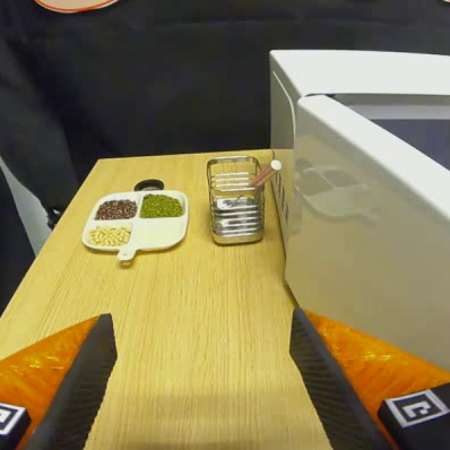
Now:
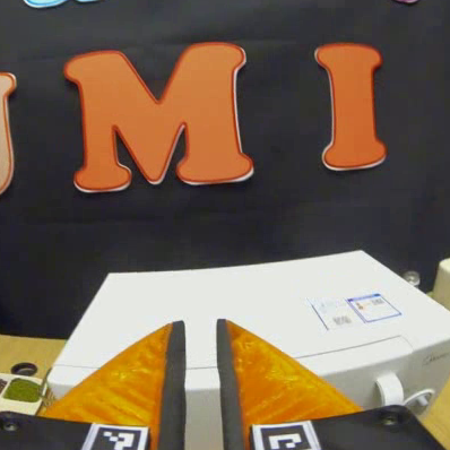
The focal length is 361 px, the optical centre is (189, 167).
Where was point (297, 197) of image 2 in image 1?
[414, 17]
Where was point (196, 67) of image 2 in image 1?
out of view
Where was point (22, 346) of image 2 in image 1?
[137, 165]
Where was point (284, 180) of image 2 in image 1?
[403, 1]
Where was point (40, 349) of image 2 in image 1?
[157, 165]
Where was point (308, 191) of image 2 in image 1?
[422, 14]
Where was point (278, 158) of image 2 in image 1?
out of view
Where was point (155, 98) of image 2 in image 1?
out of view
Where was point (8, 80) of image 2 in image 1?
out of view
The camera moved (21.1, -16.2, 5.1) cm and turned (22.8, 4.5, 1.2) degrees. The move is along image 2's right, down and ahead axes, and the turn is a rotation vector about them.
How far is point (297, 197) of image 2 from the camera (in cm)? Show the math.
Same point in image 1: (414, 17)
Lens distortion: too large to triangulate
Depth ≈ 72.2 cm
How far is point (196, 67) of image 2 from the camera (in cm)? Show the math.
Same point in image 1: out of view, so can't triangulate
Depth ≈ 67.6 cm
